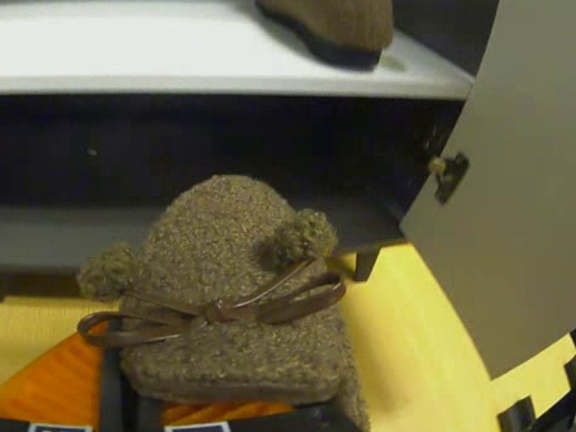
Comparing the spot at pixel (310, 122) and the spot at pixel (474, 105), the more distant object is the spot at pixel (310, 122).
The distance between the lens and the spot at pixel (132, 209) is 0.40 metres.
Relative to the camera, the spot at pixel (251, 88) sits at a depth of 0.27 metres.
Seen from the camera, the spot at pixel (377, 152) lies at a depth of 0.53 metres.
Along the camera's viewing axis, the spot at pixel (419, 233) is 0.45 metres out.
